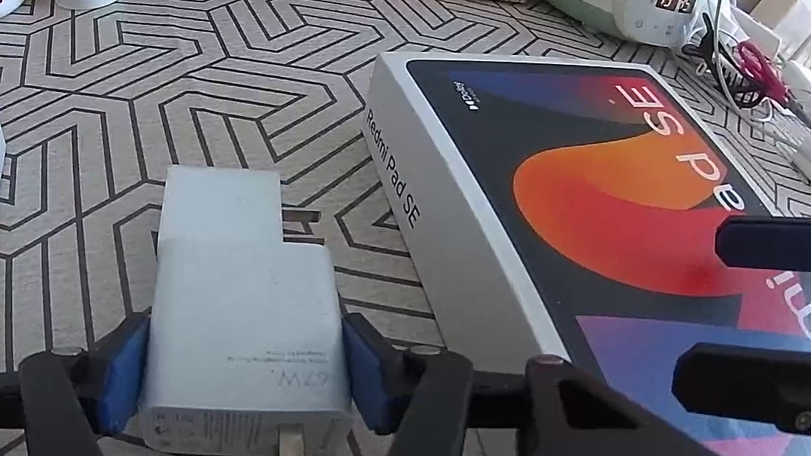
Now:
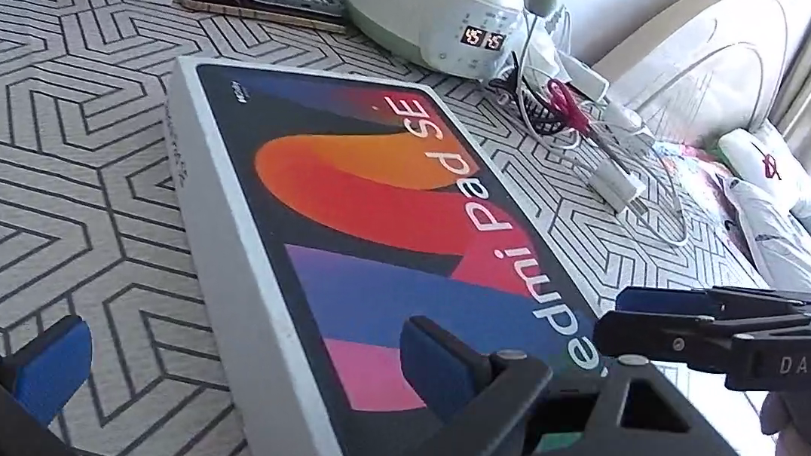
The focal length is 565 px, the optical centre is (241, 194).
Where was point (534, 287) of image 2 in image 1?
[804, 322]
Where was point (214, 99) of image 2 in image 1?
[440, 107]
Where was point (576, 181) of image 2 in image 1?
[781, 160]
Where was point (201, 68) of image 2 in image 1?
[413, 67]
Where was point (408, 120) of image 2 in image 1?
[647, 113]
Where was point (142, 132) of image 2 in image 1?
[341, 151]
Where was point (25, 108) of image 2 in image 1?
[188, 132]
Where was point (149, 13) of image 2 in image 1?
out of view
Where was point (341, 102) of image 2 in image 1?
[576, 96]
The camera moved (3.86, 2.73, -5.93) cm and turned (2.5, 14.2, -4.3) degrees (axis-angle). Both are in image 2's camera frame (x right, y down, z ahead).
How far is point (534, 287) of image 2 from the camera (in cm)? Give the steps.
Same point in image 1: (804, 322)
Lens distortion: too large to triangulate
Depth by eye: about 23.2 cm
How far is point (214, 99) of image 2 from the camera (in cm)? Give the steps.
Same point in image 1: (440, 107)
Lens distortion: too large to triangulate
Depth by eye: about 27.4 cm
